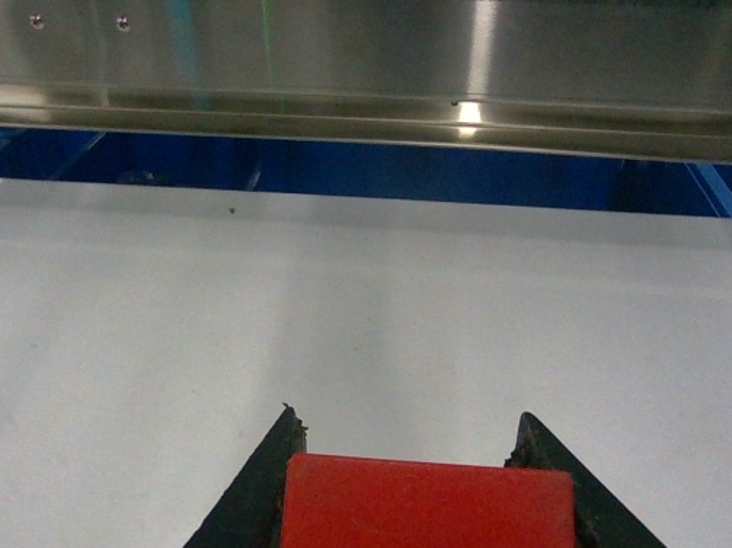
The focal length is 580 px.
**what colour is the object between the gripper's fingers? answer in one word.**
red

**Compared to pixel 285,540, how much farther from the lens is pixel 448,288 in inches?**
13.2 inches

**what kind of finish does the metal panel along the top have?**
shiny, brushed metal look

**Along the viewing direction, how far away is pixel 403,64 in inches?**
14.0 inches

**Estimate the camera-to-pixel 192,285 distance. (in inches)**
16.3 inches

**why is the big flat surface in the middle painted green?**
it isn't green, it's white

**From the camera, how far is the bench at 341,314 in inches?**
15.5 inches

